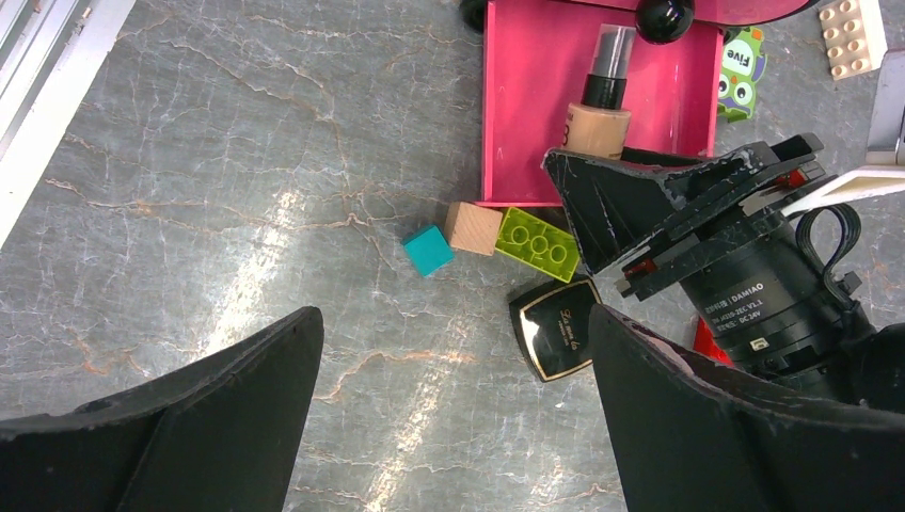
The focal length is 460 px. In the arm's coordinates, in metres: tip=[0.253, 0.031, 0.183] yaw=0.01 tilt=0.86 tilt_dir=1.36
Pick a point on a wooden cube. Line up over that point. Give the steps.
Wooden cube: at (473, 221)
Going straight down, the gripper lands at: (393, 273)
Error right in the image ≈ 0.048 m
Error up in the image ≈ 0.036 m
Image right, in the arm's axes = (cos(yaw), sin(yaw)) = (cos(0.01), sin(0.01)) = (1.000, 0.010)
Image up, in the arm's axes = (-sin(yaw), cos(yaw)) = (-0.010, 1.000)
Move = error right × image right + error up × image up = 0.048 × (1.000, 0.010) + 0.036 × (-0.010, 1.000) = (0.048, 0.036) m
Target = tip + move = (0.253, 0.031) + (0.048, 0.036) = (0.301, 0.067) m
Length of the move = √(0.048² + 0.036²) = 0.060 m
Lined up before the move (within 0.02 m)? 0.060 ≥ 0.02, so no
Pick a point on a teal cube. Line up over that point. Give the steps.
Teal cube: at (425, 245)
Going straight down, the gripper lands at: (393, 273)
Error right in the image ≈ 0.017 m
Error up in the image ≈ 0.020 m
Image right, in the arm's axes = (cos(yaw), sin(yaw)) = (cos(0.01), sin(0.01)) = (1.000, 0.010)
Image up, in the arm's axes = (-sin(yaw), cos(yaw)) = (-0.010, 1.000)
Move = error right × image right + error up × image up = 0.017 × (1.000, 0.010) + 0.020 × (-0.010, 1.000) = (0.017, 0.020) m
Target = tip + move = (0.253, 0.031) + (0.017, 0.020) = (0.270, 0.051) m
Length of the move = √(0.017² + 0.020²) = 0.026 m
Lined up before the move (within 0.02 m)? 0.026 ≥ 0.02, so no
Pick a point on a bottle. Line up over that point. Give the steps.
Bottle: at (598, 120)
Going straight down, the gripper lands at: (393, 273)
Error right in the image ≈ 0.104 m
Error up in the image ≈ 0.090 m
Image right, in the arm's axes = (cos(yaw), sin(yaw)) = (cos(0.01), sin(0.01)) = (1.000, 0.010)
Image up, in the arm's axes = (-sin(yaw), cos(yaw)) = (-0.010, 1.000)
Move = error right × image right + error up × image up = 0.104 × (1.000, 0.010) + 0.090 × (-0.010, 1.000) = (0.103, 0.091) m
Target = tip + move = (0.253, 0.031) + (0.103, 0.091) = (0.356, 0.122) m
Length of the move = √(0.103² + 0.091²) = 0.137 m
Lined up before the move (within 0.02 m)? 0.137 ≥ 0.02, so no
